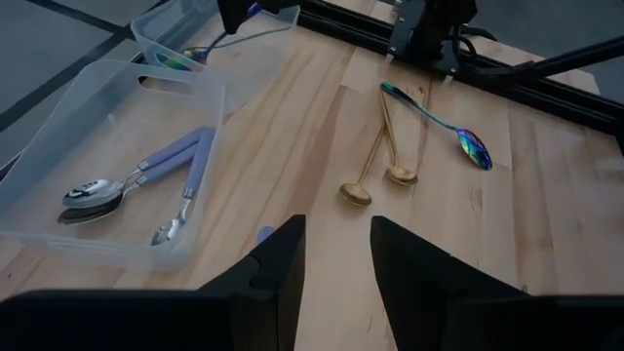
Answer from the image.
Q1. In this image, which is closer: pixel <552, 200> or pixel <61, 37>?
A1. pixel <552, 200>

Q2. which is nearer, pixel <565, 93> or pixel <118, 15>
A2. pixel <565, 93>

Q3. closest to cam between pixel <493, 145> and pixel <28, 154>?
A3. pixel <28, 154>

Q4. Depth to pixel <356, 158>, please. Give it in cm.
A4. around 41.3 centimeters

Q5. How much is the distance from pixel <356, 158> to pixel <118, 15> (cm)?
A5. around 209.6 centimeters

